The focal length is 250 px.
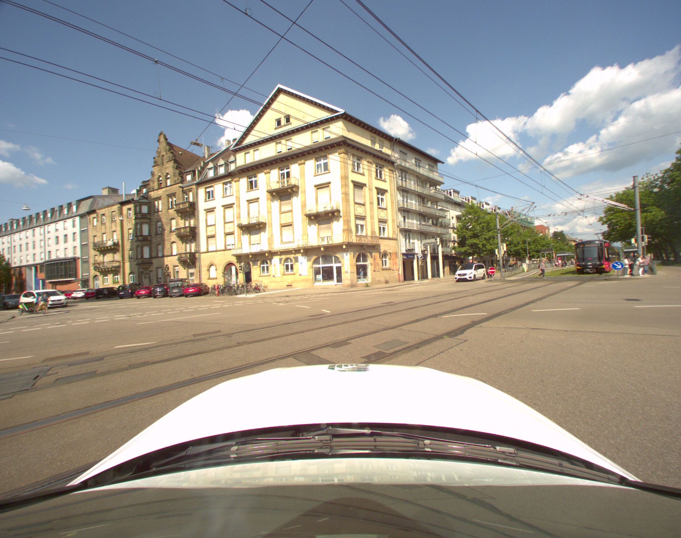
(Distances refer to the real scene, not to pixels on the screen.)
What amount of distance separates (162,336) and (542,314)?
10.9 meters

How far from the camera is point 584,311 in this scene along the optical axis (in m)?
7.47

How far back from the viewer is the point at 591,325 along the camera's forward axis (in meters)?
5.87

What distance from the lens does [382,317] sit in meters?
8.23

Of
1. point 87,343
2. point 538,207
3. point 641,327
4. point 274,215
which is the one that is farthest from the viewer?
point 274,215

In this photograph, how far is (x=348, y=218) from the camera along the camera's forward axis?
27.3 metres

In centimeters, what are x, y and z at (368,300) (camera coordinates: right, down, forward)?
(120, 172, 1340)

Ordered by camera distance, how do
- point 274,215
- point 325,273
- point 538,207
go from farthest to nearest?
point 325,273
point 274,215
point 538,207

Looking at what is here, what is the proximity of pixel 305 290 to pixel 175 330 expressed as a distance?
18.8 m

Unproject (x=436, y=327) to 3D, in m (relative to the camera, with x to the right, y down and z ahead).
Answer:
(2.25, 1.48, 6.33)

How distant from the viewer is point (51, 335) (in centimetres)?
881

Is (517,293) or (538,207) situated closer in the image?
(517,293)

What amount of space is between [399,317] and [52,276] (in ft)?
249

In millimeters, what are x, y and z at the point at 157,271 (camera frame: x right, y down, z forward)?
(-29812, 580, 40430)

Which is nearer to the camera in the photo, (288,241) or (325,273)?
(288,241)

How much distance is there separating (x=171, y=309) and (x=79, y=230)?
54.0 m

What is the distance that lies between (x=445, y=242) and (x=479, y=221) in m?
7.25

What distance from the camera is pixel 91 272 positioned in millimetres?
47964

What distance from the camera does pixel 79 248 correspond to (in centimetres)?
4985

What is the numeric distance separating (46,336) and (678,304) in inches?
791

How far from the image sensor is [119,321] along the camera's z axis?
459 inches

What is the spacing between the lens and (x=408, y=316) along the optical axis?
26.4ft

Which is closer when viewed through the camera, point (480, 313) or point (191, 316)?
point (480, 313)
